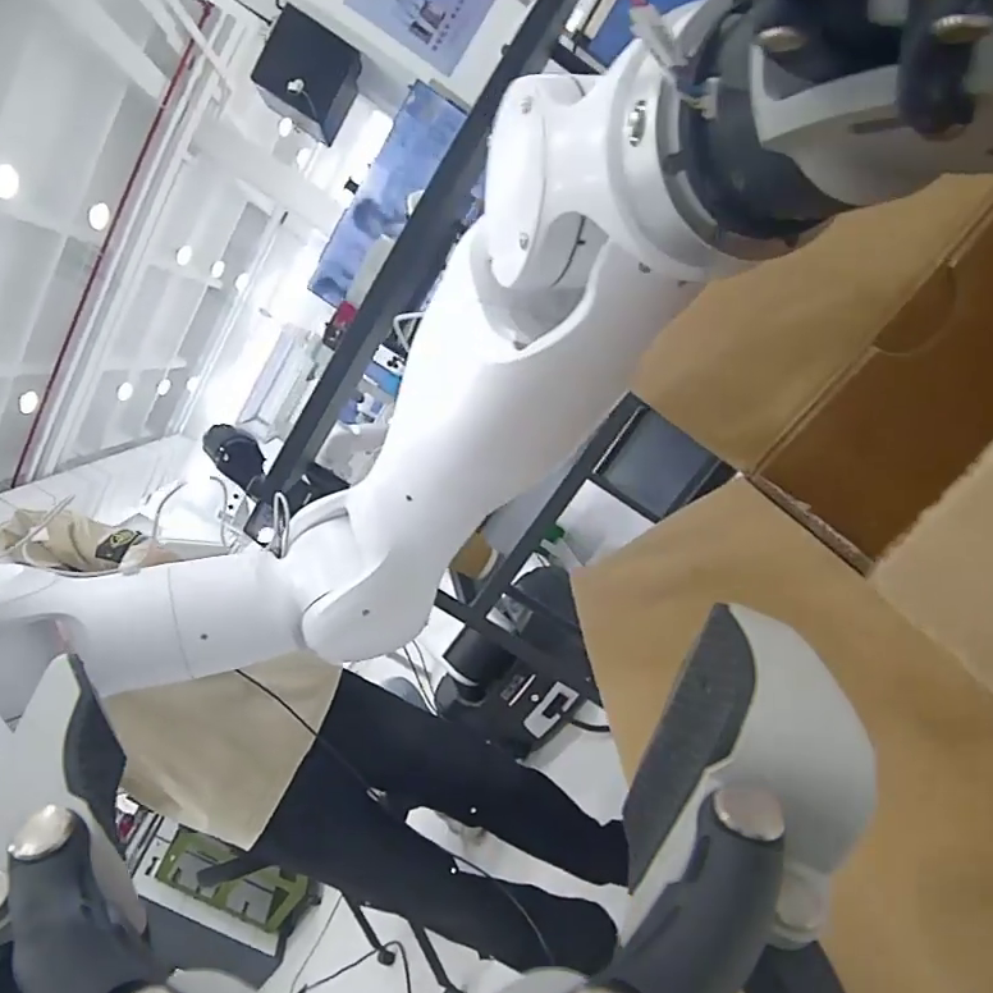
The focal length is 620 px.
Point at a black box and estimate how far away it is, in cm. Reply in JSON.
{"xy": [309, 73], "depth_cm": 276.4}
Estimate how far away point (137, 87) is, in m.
3.835
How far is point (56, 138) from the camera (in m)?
3.551
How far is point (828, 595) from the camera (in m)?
0.249
